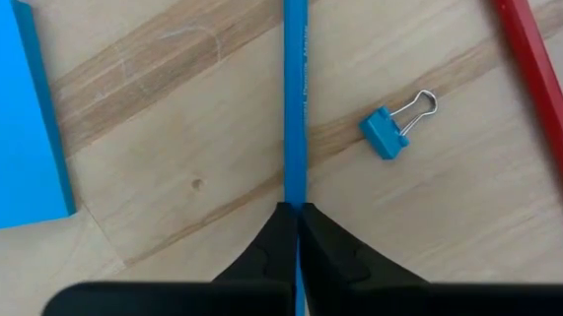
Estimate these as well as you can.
Robot, is the small blue binder clip under 20 mm from your finger tips? (Y/N)
N
Robot, is the blue pencil @ (295, 67) under 23 mm from your finger tips? (Y/N)
N
Robot, is the red pencil @ (510, 0) under 200 mm from your finger tips? (Y/N)
Y
Robot, is the blue square notepad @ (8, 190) under 57 mm from your finger tips? (Y/N)
N
